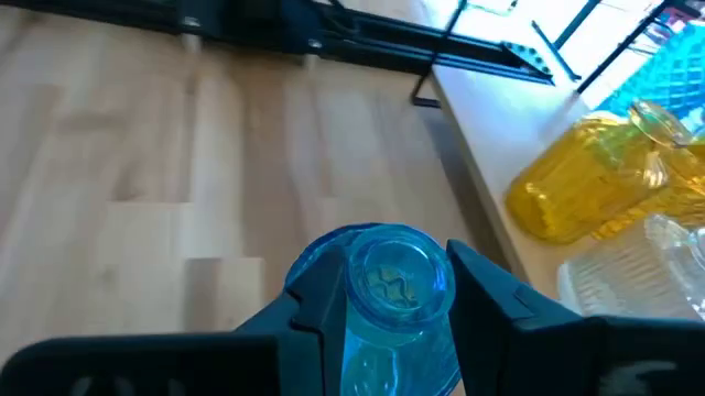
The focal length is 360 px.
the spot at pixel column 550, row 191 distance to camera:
232 millimeters
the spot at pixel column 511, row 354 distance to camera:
62 millimeters
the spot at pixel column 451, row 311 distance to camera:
90 millimeters
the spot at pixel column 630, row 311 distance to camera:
192 millimeters
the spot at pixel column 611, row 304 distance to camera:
201 millimeters
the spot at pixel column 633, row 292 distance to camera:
189 millimeters
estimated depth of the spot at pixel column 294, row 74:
341 millimeters
